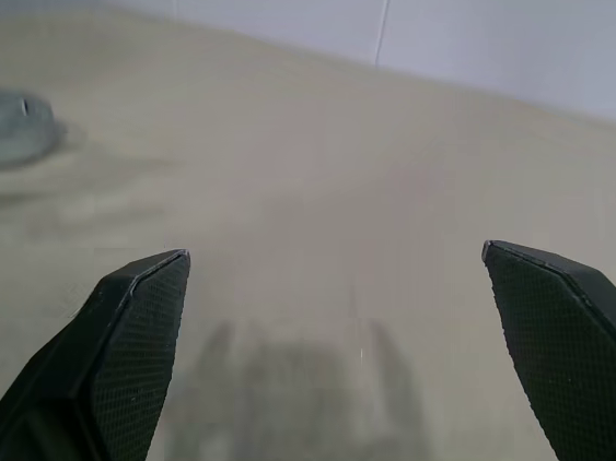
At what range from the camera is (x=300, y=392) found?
0.193m

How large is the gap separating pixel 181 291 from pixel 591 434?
0.082 meters

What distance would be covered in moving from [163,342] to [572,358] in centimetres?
7.4

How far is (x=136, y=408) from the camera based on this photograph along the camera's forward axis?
0.071 metres

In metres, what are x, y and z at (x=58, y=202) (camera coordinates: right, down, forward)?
(-0.170, -0.019, 0.287)

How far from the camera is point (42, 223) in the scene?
26.8 cm

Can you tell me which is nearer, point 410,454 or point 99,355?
point 99,355

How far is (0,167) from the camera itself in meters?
0.314

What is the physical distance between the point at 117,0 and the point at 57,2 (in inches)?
5.40

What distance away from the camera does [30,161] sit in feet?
1.066

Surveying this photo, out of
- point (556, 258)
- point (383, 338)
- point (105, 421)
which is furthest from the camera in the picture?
point (383, 338)

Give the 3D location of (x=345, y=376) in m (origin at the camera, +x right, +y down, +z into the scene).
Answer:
(0.017, 0.068, 0.201)

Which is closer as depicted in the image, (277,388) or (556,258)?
(556,258)

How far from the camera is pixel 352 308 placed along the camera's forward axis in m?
0.233

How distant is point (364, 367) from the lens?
8.09 inches

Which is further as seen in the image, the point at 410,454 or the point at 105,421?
the point at 410,454

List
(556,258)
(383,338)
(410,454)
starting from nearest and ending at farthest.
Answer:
(556,258)
(410,454)
(383,338)

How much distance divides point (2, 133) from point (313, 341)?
0.985 feet

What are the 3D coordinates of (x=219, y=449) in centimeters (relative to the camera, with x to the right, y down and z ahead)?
(-3.5, 8.8, 16.9)

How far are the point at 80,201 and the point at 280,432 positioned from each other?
0.689 feet

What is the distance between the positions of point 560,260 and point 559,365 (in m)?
0.020

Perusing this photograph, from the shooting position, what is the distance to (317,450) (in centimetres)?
17.3

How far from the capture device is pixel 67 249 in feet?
0.822
